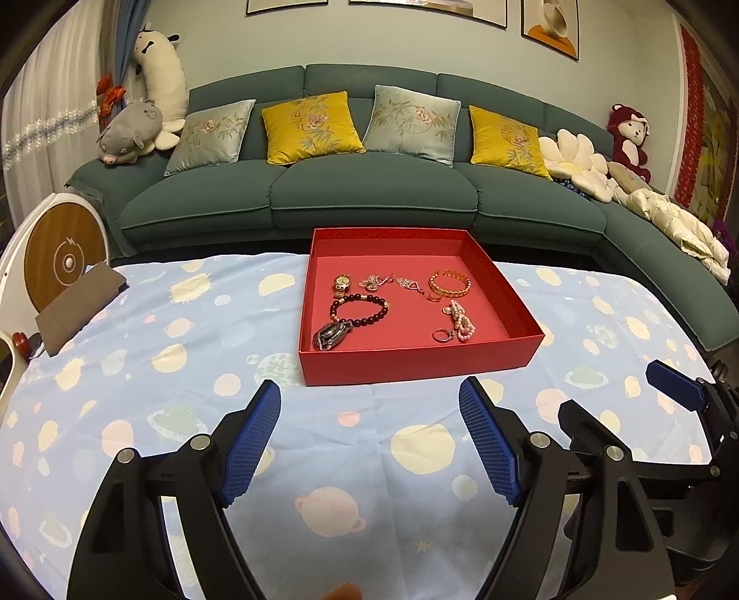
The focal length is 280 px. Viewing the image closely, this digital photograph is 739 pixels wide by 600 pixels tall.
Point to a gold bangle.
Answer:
[451,284]

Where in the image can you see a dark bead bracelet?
(363,310)

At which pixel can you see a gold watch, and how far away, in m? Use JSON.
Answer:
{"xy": [342, 283], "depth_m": 0.364}

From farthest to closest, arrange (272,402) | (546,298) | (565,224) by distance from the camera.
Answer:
(565,224) > (546,298) > (272,402)

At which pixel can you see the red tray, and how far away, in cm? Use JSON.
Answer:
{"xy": [418, 358], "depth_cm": 24.8}

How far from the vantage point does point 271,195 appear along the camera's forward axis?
2.800 ft

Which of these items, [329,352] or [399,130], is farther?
[399,130]

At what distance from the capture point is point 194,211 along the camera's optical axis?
826 millimetres

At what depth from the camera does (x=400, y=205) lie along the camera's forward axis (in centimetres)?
87.8

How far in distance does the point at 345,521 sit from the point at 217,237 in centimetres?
103.5

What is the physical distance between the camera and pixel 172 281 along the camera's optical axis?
368 millimetres

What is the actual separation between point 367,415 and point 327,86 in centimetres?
155.1

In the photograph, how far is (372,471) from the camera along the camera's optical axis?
19.9 centimetres

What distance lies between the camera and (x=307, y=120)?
1.032 m

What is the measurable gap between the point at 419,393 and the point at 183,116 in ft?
6.156

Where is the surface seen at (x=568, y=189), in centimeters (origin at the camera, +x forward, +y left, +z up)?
(105.1, -95.1, 58.7)

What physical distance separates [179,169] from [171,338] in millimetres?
1196

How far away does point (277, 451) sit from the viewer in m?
0.206

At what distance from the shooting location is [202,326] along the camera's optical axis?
310 millimetres

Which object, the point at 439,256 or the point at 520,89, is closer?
the point at 439,256

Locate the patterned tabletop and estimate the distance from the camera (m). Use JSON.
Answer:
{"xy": [185, 333], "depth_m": 0.299}

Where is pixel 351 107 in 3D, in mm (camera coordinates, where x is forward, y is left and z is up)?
(1152, 96, 1000)
